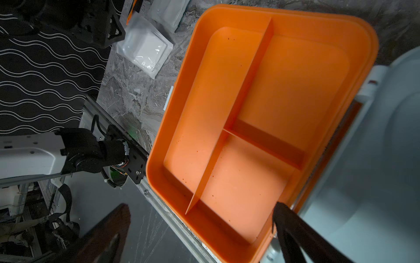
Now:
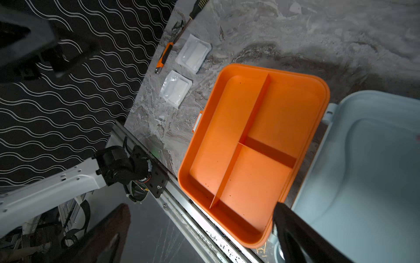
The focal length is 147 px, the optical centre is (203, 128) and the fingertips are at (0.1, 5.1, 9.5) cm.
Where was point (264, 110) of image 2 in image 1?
[262, 81]
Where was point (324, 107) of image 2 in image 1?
[365, 74]
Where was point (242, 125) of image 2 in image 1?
[229, 103]
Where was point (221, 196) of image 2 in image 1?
[202, 195]
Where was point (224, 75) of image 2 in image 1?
[205, 26]
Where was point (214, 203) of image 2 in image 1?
[192, 206]
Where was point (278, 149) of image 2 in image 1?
[280, 138]
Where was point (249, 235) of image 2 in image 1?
[235, 247]
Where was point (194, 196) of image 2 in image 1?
[166, 197]
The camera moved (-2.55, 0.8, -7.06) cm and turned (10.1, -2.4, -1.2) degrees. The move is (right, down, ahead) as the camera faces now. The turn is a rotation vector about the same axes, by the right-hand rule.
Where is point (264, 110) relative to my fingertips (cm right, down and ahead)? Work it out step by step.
Same point in image 1: (262, 81)
Lens distortion: small
Without the rotation = (262, 81) rotated by (-10.1, 2.4, 1.2) degrees = (268, 109)
Disparity in x = 268 - 264 = 4 px, too small to triangulate
Estimated depth ~ 23.0 cm
Right of the camera ~ 9.6 cm
Down from the camera ~ -2.6 cm
From the fingertips = (right, down, depth) - fingertips = (9.6, -2.6, 23.0) - (0.1, 5.1, 9.5) = (9.5, -7.7, 13.5) cm
Would the fingertips close on that exact spot? no
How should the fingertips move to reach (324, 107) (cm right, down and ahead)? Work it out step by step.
Same point in image 1: (365, 74)
Lens distortion: small
Without the rotation = (365, 74) rotated by (-10.1, 2.4, 1.2) degrees = (372, 103)
Disparity in x = 372 - 324 = 48 px
Pixels from centre = 372 - 203 = 169 px
Depth = (focal length * move right - pixels from centre * move ahead) / disparity = (147 * (-2.55) - 169 * (-7.06)) / 48 = (-374.85 - (-1193.14)) / 48 = 818.29 / 48 = 17.0 cm
Right of the camera ~ 14.1 cm
Down from the camera ~ -2.2 cm
From the fingertips = (right, down, depth) - fingertips = (14.1, -2.2, 17.0) - (0.1, 5.1, 9.5) = (14.0, -7.3, 7.5) cm
Would the fingertips close on that exact spot? no
